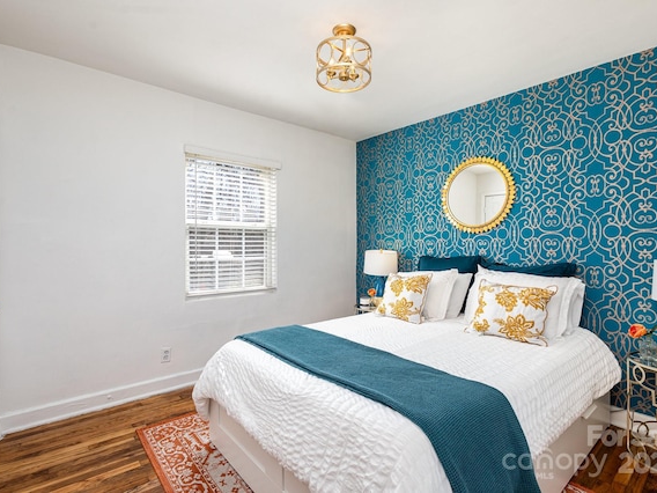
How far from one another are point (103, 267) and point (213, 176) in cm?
118

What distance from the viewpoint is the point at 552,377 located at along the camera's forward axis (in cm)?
180

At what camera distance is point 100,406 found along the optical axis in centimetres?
279

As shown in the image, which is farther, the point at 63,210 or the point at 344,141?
the point at 344,141

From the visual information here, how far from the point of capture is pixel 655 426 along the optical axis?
7.70ft

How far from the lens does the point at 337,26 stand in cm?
212

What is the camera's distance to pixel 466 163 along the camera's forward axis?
11.0 ft

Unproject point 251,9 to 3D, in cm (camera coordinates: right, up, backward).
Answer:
(-42, 129, -201)

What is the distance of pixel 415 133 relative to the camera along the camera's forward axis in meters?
3.82

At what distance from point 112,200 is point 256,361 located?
1.80 meters

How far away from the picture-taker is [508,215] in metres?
3.07

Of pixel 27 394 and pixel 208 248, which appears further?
pixel 208 248

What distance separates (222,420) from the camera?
2.17 meters

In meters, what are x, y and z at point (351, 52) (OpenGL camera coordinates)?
(0.13, 1.08, -2.04)

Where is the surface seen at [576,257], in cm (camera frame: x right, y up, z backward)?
(185, -8, -268)

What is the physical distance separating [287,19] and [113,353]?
2665 millimetres

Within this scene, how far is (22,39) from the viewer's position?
2375 mm

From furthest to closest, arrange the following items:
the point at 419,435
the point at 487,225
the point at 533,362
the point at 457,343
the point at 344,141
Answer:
the point at 344,141 > the point at 487,225 > the point at 457,343 > the point at 533,362 > the point at 419,435

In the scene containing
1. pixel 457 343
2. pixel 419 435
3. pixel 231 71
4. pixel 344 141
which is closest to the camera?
pixel 419 435

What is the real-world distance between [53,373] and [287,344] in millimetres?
1786

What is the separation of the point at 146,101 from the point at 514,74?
287 centimetres

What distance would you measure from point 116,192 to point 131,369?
1.40 meters
